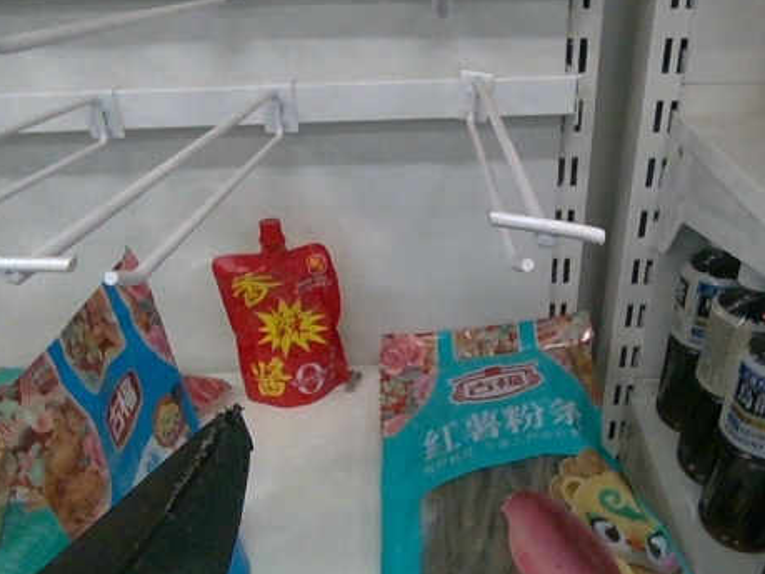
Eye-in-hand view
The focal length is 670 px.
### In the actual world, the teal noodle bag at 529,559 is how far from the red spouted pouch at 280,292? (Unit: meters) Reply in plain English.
They're about 0.293 meters apart.

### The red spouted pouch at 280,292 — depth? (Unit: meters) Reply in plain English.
Estimated at 0.558 meters.

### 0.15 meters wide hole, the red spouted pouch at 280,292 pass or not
yes

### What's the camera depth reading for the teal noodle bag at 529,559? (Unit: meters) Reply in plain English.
It's about 0.406 meters away.

